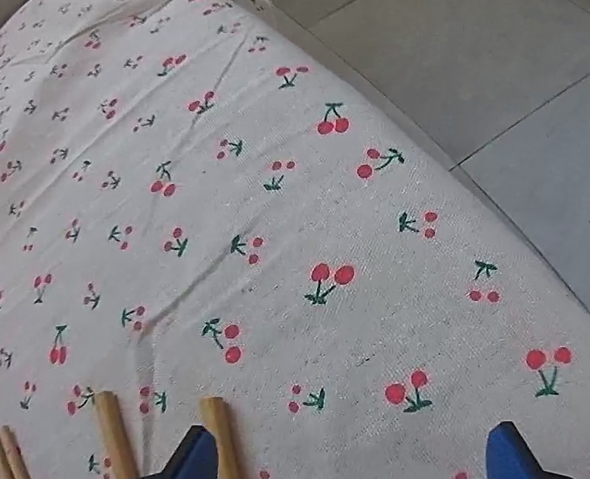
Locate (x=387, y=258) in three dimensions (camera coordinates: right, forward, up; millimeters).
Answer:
(30, 150, -6)

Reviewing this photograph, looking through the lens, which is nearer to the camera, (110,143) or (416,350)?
(416,350)

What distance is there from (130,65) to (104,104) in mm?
28

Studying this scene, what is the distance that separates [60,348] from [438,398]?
159 millimetres

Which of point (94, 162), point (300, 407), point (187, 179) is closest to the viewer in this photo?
point (300, 407)

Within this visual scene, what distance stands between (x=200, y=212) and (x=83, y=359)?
0.079 m

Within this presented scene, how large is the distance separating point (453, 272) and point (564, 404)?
0.053 m

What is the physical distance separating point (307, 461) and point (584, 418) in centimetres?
8.6

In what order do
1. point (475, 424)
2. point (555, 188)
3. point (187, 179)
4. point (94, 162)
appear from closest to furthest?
point (475, 424), point (187, 179), point (94, 162), point (555, 188)

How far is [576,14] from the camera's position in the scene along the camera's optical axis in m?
0.469

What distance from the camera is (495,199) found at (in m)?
0.414

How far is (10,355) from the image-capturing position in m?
0.199

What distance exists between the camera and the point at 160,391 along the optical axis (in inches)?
6.34

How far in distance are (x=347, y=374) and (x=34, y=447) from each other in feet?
0.490

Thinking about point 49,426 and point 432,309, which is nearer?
point 432,309

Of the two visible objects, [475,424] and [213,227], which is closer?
[475,424]

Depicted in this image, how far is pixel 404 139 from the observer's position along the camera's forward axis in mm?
172

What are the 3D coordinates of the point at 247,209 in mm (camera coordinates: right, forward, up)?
(-18, 176, 11)

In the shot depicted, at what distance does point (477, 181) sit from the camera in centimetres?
42.7

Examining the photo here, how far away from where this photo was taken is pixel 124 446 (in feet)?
0.512

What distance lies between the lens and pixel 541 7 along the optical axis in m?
0.488

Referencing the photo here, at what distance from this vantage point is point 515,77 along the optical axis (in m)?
0.458

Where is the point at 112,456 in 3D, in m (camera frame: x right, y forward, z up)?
(-0.071, 0.153, -0.078)
